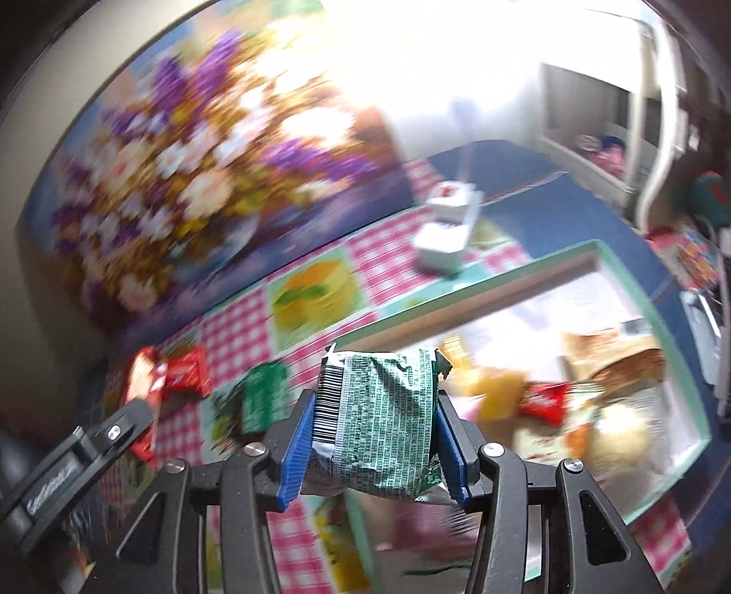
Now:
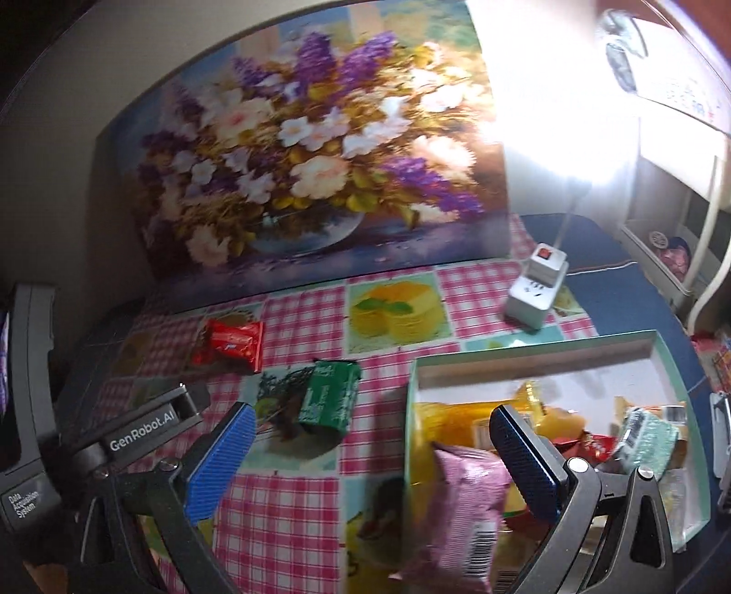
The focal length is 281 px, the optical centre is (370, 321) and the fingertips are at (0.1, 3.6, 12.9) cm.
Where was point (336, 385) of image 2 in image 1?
[267, 389]
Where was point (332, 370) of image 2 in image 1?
[262, 375]
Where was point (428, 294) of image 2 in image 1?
[341, 269]
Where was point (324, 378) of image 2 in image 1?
[256, 385]
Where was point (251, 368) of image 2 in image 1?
[200, 394]
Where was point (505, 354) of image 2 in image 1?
[427, 309]
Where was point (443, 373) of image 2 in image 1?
[365, 347]
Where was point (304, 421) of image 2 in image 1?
[248, 430]
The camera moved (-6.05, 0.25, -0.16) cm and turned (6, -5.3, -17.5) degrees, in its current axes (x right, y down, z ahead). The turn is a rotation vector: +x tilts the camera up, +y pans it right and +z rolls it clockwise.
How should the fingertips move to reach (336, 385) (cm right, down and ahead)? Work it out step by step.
In image 1: (267, 389)
Lens distortion: too large to triangulate
Depth by eye ≈ 24.6 cm
Right of the camera = (x − centre x) × depth / focal length = (336 − 370) × 24.6 / 281 = -3.0 cm
Down from the camera = (y − centre y) × depth / focal length = (385 − 321) × 24.6 / 281 = 5.6 cm
From the fingertips = (right, down, depth) − fingertips = (-3.0, 5.6, 24.6) − (0.1, 3.6, 12.9) = (-3.1, 2.0, 11.7) cm
Would closing now pinch that exact spot? no
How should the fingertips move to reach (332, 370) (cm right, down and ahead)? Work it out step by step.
In image 1: (262, 375)
Lens distortion: too large to triangulate
Depth by eye ≈ 25.8 cm
Right of the camera = (x − centre x) × depth / focal length = (332 − 370) × 25.8 / 281 = -3.5 cm
Down from the camera = (y − centre y) × depth / focal length = (370 − 321) × 25.8 / 281 = 4.5 cm
From the fingertips = (right, down, depth) − fingertips = (-3.5, 4.5, 25.8) − (0.1, 3.6, 12.9) = (-3.6, 0.9, 12.9) cm
Would closing now pinch that exact spot? no
